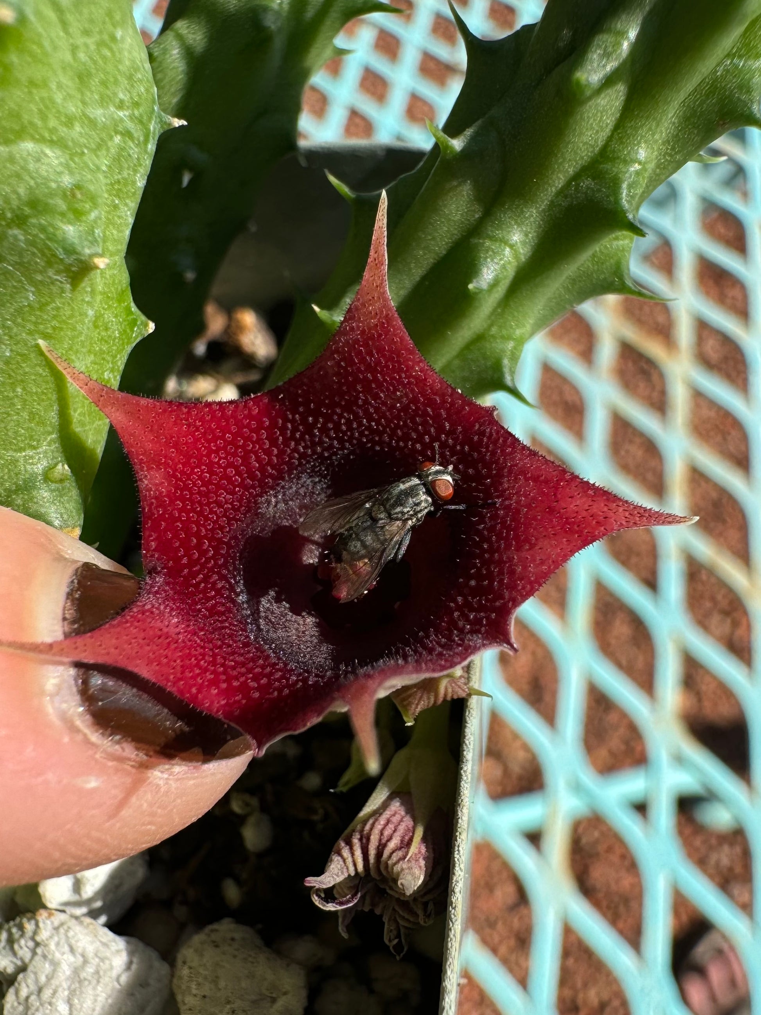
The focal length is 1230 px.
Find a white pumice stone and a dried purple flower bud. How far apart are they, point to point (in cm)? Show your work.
White pumice stone: at (96, 890), depth ≈ 9.1 cm
Dried purple flower bud: at (398, 841), depth ≈ 8.0 cm
Difference in the image plane ≈ 2.3 cm
Depth difference = 9.1 − 8.0 = 1.1 cm
Distance = √(difference in the image plane² + depth difference²) = √(2.3² + 1.1²) = 2.5 cm
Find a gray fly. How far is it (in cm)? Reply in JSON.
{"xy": [377, 525], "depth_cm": 7.1}
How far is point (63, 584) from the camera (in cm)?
6.9
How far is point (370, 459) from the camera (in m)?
0.075
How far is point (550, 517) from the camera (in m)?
0.066
